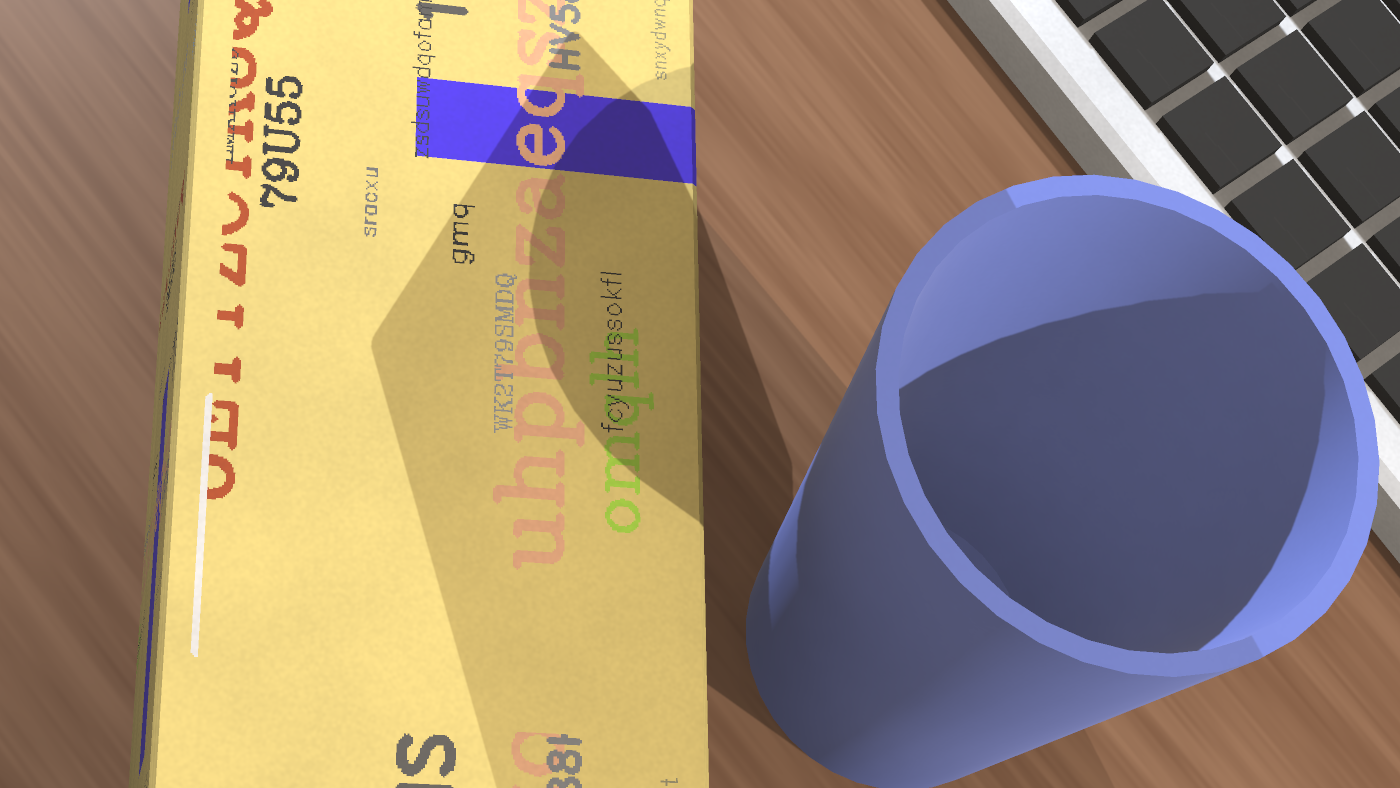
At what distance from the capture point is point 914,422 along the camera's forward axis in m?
0.402

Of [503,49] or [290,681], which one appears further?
[503,49]

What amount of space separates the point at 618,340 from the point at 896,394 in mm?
50

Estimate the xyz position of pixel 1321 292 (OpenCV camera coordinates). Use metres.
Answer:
(0.107, -0.017, 0.453)

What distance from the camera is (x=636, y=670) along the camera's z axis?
1.139 feet

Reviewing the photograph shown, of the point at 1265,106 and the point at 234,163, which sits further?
the point at 1265,106

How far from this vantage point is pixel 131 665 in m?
0.394

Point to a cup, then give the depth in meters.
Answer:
[1071,476], 0.405 meters

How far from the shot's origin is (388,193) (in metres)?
0.365

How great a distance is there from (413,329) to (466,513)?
0.027m

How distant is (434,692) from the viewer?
1.113 ft

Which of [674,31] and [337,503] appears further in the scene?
[674,31]

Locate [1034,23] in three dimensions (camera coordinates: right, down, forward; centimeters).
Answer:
(5.9, -6.5, 46.3)

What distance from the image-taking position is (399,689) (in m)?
0.338

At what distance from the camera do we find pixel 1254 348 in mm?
362

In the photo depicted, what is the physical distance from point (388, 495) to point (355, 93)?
60 millimetres

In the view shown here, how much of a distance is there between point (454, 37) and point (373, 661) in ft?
0.307

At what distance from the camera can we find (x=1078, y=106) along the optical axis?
461 mm
